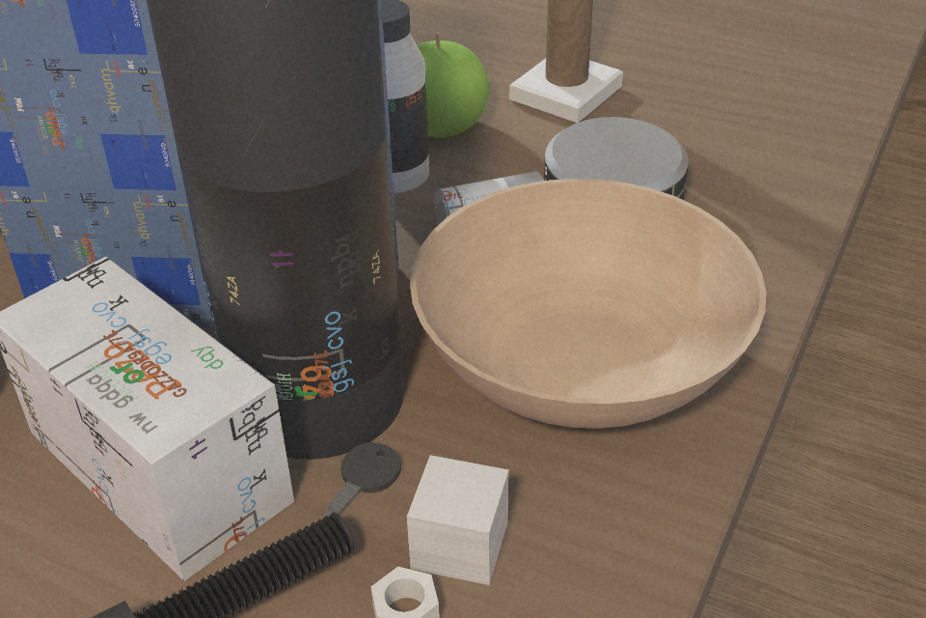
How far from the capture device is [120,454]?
19.05 inches

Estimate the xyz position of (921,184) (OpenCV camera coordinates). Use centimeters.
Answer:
(88.6, -24.0, 226.7)

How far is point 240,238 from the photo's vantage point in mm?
479

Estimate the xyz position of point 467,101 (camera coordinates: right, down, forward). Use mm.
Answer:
(3, -131, 743)

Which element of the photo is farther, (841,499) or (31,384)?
(841,499)

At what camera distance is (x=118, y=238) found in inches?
23.58

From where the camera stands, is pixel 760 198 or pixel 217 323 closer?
pixel 217 323

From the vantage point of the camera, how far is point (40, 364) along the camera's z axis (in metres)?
0.51

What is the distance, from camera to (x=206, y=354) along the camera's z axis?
506 mm

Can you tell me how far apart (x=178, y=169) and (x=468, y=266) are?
15.7 cm

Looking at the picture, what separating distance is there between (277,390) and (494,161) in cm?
27.8

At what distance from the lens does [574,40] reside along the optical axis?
0.77 metres

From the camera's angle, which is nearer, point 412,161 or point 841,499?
point 412,161

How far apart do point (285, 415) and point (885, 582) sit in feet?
4.11

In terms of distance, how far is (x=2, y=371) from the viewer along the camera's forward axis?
612 millimetres

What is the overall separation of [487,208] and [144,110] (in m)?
0.18

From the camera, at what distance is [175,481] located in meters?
0.47
